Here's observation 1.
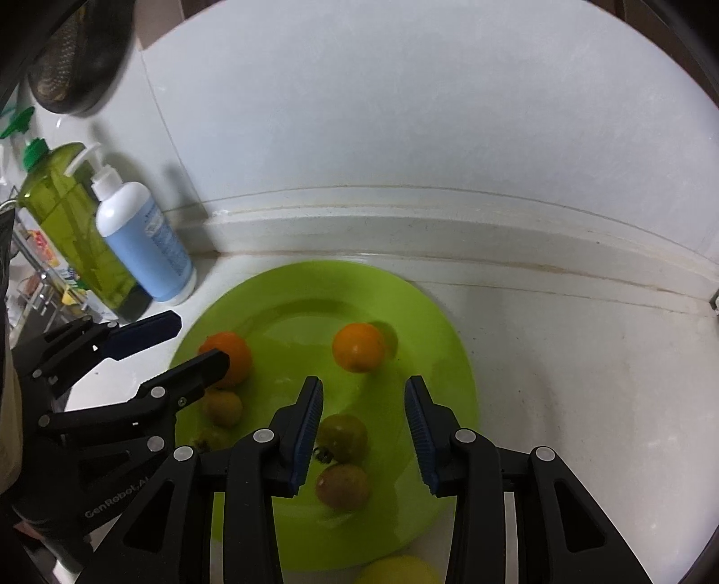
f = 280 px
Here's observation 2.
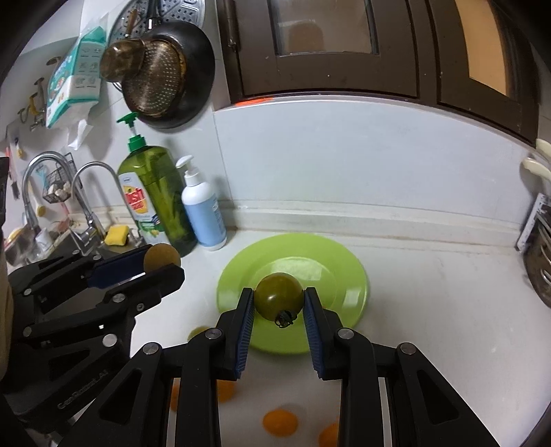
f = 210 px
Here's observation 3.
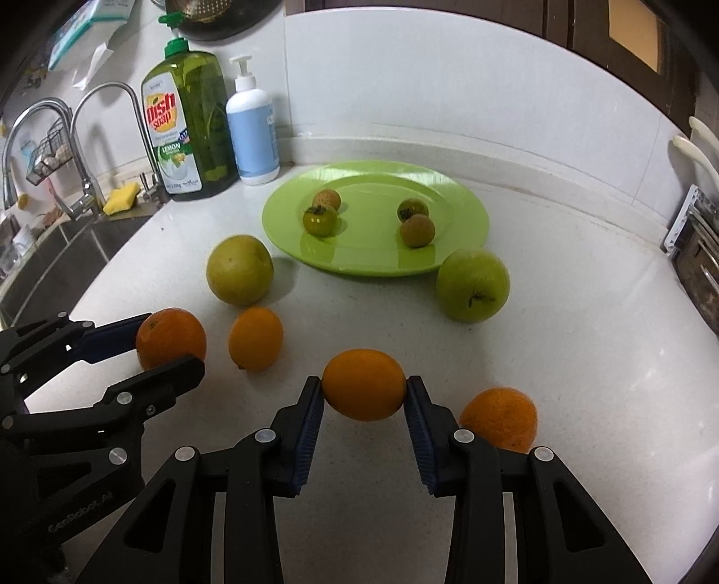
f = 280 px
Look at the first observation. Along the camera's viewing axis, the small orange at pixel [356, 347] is 16.1 centimetres out.
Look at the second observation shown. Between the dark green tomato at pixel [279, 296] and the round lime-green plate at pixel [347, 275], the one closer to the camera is the dark green tomato.
